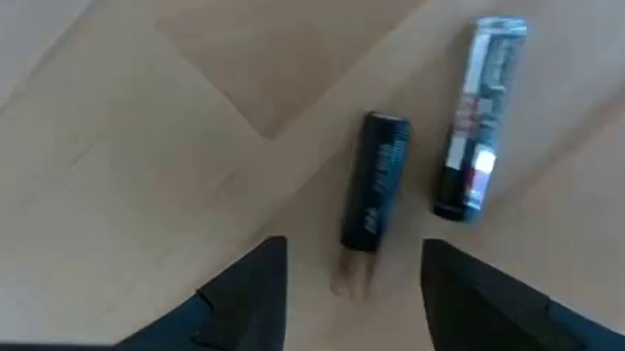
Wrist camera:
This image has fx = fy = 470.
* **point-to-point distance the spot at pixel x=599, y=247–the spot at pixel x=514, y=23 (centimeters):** 5.9
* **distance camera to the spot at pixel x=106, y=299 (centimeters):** 11.8
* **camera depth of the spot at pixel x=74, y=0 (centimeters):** 9.9
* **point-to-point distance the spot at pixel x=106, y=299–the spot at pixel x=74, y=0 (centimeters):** 7.2
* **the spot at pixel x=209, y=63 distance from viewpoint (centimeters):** 10.3
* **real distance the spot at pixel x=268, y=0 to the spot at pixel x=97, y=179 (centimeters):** 5.7
